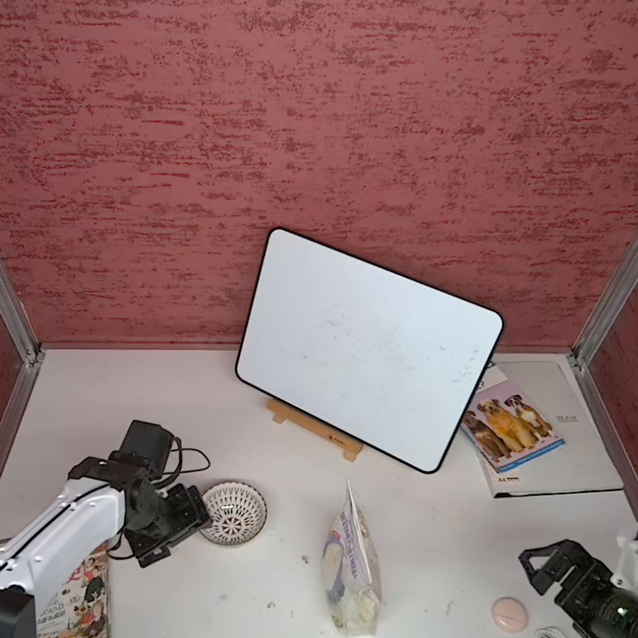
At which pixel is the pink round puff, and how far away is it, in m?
(509, 614), 0.865 m
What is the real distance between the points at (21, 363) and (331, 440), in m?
0.72
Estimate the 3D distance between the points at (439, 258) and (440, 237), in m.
0.05
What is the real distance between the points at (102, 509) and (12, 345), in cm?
77.5
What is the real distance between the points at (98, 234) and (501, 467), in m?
0.84
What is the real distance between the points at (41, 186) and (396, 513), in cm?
82.3
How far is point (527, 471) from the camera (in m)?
1.04
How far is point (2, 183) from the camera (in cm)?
98.6
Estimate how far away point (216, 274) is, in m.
1.12
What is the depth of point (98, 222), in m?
1.04
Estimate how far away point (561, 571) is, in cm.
62.1
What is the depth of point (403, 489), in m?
1.02
